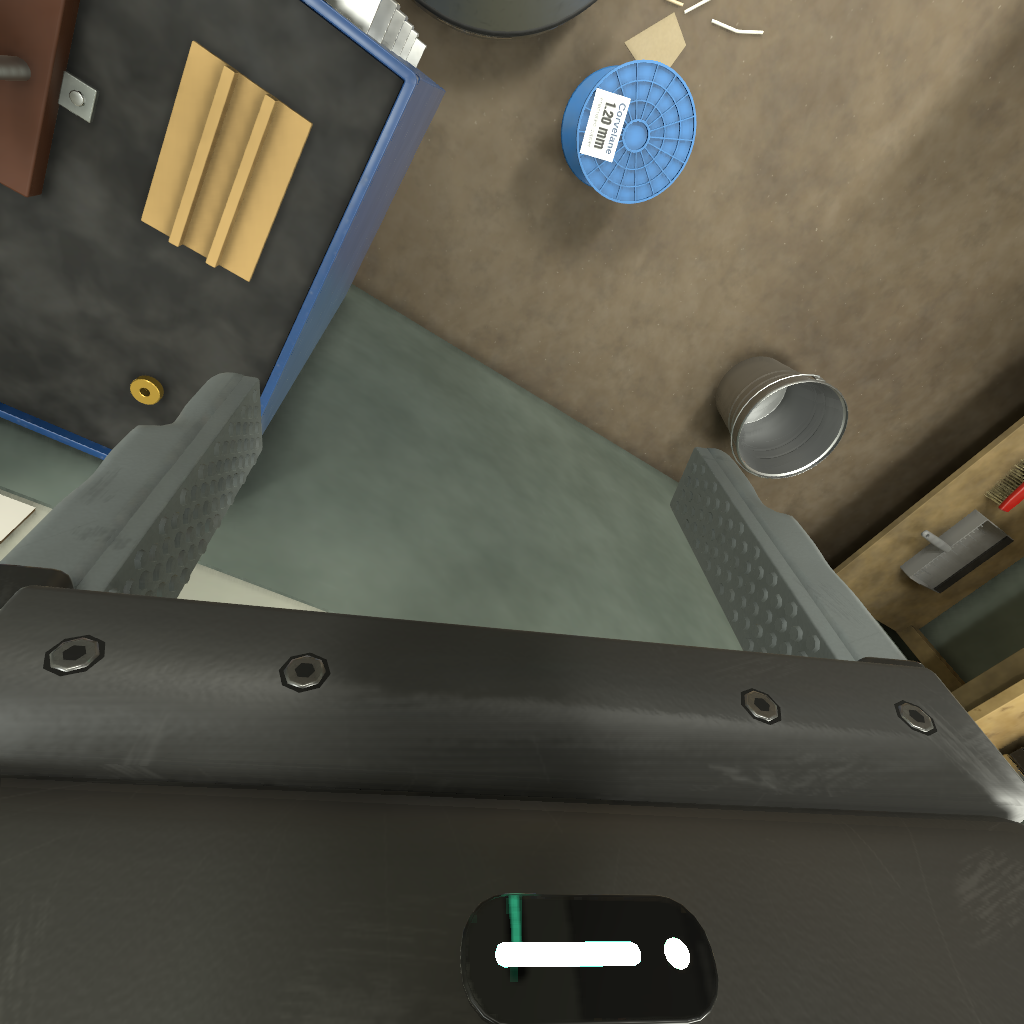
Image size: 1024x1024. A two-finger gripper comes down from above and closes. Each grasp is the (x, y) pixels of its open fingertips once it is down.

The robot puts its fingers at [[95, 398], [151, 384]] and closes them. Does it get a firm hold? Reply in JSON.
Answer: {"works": false, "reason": "finger_hits_object"}

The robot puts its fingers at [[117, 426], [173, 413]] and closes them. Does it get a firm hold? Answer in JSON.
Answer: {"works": false, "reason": "misses"}

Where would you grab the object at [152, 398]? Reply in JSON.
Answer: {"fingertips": [[127, 367], [172, 404]]}

